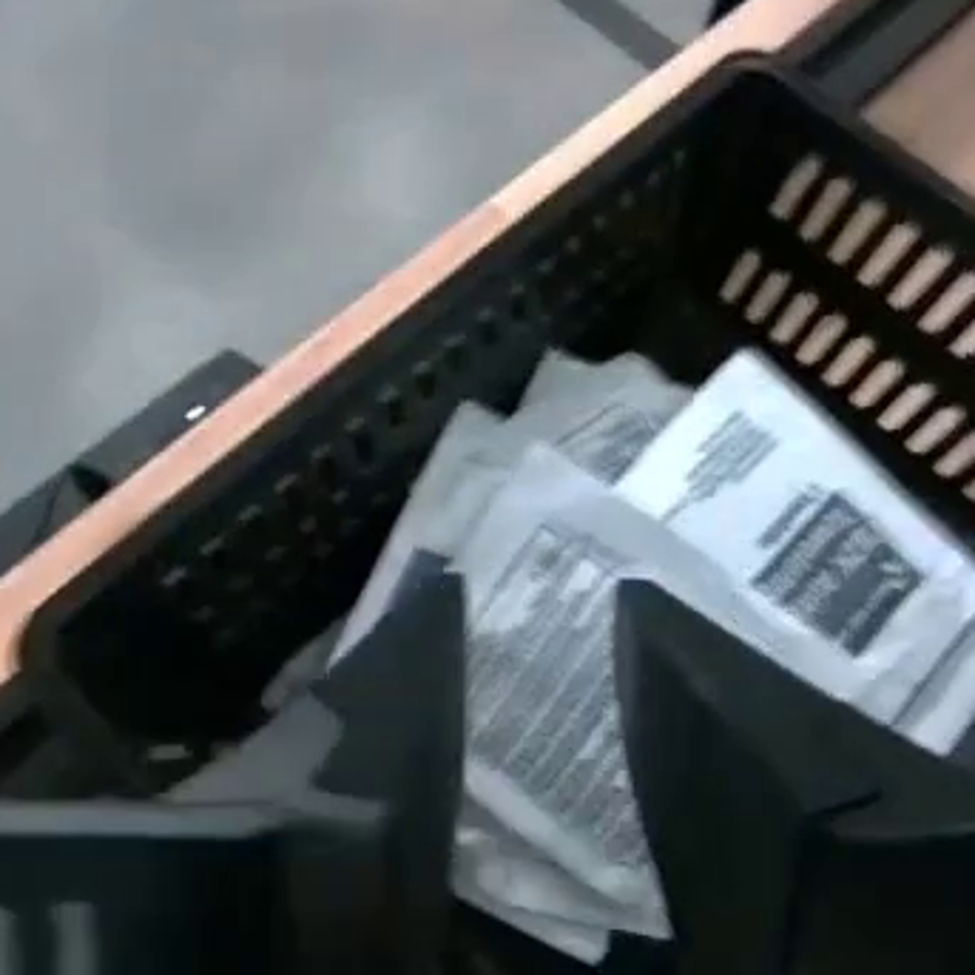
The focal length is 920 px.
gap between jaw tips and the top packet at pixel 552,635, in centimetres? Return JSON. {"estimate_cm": 0.4}
